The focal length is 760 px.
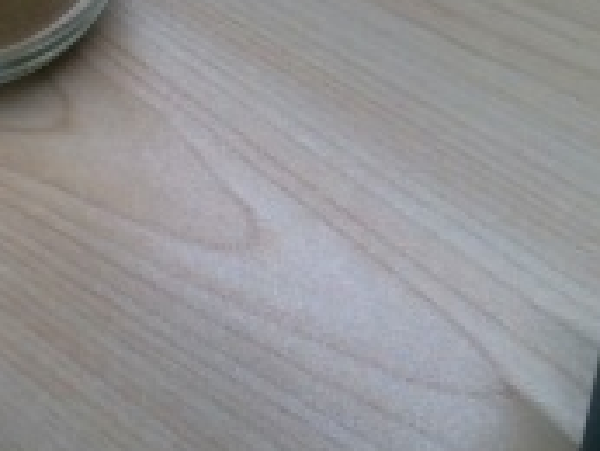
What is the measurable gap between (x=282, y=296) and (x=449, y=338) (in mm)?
21

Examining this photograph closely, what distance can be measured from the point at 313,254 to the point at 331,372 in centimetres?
1.6

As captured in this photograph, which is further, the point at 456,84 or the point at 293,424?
the point at 456,84

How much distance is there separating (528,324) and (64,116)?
0.068 meters

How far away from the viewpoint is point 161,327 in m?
0.091

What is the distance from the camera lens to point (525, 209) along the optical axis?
11.1 centimetres

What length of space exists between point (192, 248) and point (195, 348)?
0.047 ft

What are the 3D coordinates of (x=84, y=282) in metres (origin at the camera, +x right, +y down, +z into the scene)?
(-0.027, 0.007, 0.093)

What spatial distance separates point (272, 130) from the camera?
0.111 m

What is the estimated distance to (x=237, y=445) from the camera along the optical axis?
85 millimetres

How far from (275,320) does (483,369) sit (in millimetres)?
25

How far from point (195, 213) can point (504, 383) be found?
44mm

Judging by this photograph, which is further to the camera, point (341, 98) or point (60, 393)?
point (341, 98)

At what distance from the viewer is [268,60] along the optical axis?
11.8 cm

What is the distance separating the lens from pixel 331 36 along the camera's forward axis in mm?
123

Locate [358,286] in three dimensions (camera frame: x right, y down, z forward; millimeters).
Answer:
(7, 8, 100)

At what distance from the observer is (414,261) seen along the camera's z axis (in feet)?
0.338

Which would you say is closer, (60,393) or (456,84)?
(60,393)

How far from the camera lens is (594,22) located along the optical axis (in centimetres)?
13.4

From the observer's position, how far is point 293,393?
0.090 metres

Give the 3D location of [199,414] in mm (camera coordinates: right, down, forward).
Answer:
(-12, 22, 86)
